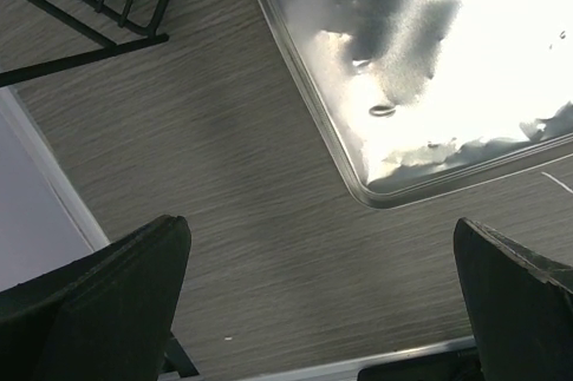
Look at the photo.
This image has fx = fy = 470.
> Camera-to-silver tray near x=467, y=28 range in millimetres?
251 millimeters.
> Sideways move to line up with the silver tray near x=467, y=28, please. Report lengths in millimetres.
79 millimeters to the right.
